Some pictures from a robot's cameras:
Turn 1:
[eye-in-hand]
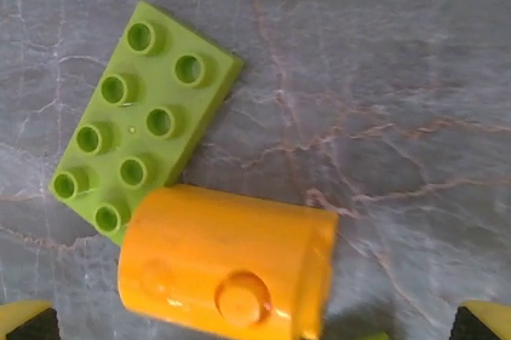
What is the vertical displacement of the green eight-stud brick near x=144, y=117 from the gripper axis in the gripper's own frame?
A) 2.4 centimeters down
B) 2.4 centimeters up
B)
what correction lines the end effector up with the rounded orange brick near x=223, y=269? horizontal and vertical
0.7 centimeters left, 0.1 centimeters up
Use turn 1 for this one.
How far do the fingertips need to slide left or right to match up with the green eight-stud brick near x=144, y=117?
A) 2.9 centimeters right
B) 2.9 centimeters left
B)
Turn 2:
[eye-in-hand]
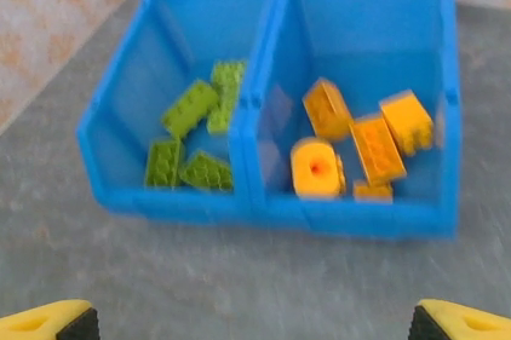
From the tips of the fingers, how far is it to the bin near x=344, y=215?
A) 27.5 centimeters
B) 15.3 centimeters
A)
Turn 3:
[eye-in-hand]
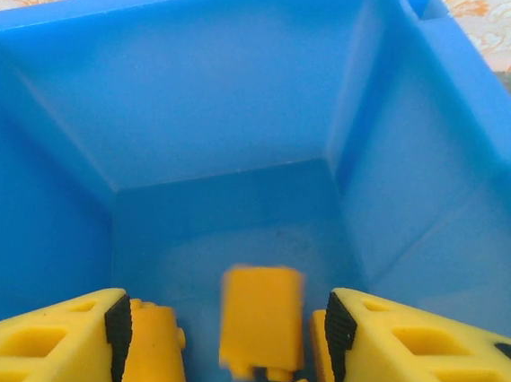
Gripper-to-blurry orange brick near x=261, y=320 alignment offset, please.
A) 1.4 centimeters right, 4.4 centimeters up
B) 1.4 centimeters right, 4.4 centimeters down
B)
